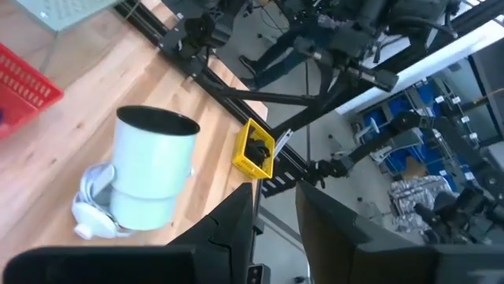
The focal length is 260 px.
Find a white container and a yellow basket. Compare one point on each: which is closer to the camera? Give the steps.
White container: at (154, 139), depth ≈ 30.2 cm
Yellow basket: at (256, 173), depth ≈ 68.6 cm
Comparison: 30.2 < 68.6
Closer: white container
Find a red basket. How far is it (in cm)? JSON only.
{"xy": [28, 91], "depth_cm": 37.4}
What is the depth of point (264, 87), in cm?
304.8
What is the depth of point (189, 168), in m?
0.369
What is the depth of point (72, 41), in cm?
48.6
